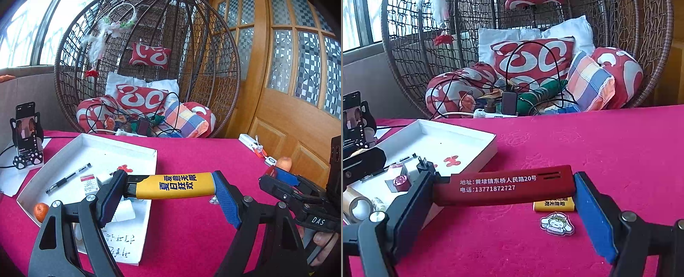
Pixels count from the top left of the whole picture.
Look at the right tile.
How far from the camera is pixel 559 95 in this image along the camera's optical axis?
74.0 cm

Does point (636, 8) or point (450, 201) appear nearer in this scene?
point (450, 201)

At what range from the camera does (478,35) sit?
3.174 ft

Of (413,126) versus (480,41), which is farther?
(480,41)

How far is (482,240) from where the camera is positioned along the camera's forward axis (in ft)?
0.84

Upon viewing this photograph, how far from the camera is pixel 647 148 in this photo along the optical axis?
1.140ft

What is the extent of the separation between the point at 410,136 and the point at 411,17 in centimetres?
54.2

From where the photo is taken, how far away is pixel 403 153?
1.479 feet

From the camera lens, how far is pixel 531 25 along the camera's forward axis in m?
1.02

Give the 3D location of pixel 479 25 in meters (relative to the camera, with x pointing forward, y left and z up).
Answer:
(0.979, 0.177, 0.585)

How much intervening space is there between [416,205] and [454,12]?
41.09 inches

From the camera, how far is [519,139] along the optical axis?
1.498ft

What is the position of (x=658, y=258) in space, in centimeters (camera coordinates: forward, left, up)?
(17.5, -17.0, -14.6)

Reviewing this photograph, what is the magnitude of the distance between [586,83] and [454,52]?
646 millimetres

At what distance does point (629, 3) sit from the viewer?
1.968 feet

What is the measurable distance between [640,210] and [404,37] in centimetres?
87.2

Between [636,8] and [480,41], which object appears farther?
[480,41]
